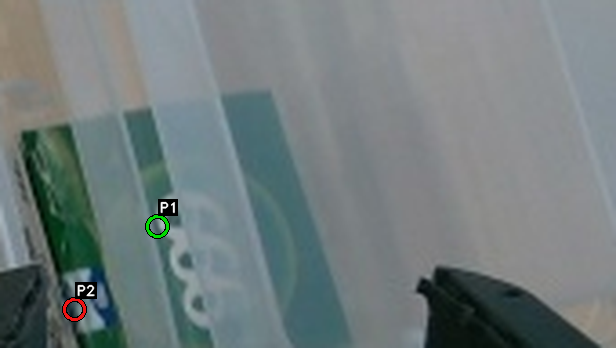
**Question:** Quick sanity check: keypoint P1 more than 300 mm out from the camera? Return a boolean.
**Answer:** False

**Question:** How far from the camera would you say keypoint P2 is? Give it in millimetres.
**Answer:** 183

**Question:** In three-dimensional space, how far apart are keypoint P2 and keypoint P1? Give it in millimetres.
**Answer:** 30

